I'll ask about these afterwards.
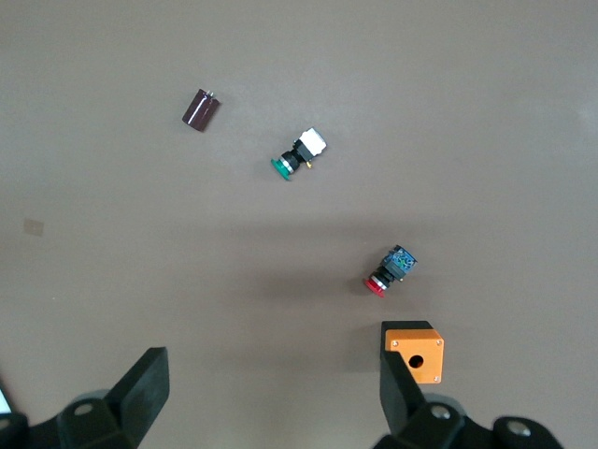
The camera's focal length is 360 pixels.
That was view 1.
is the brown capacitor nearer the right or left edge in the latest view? left
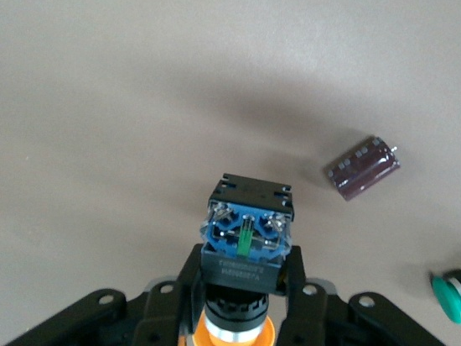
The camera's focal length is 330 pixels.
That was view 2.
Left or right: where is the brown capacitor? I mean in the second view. right
